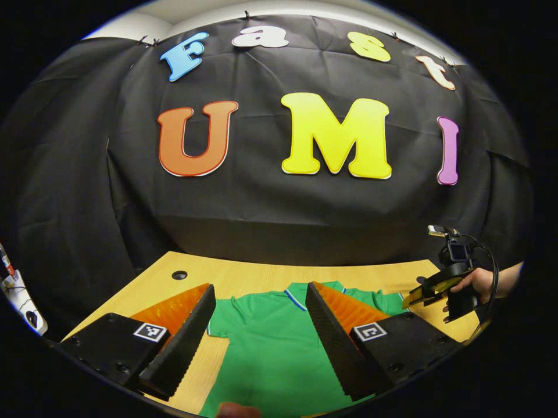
What depth does the camera see the surface at <140, 138> at? Answer: 49.2 cm
What is the distance between the camera and the shirt at <266, 348>? Answer: 27.7 cm
camera to the surface at <304, 273> distance pls Answer: 57.4 cm
delta depth the surface at <279, 255> vs the surface at <382, 207>? Answer: 8.5 cm
What is the true 3D distance from the shirt at <266, 348> to the surface at <140, 138>? Answer: 81.2 cm
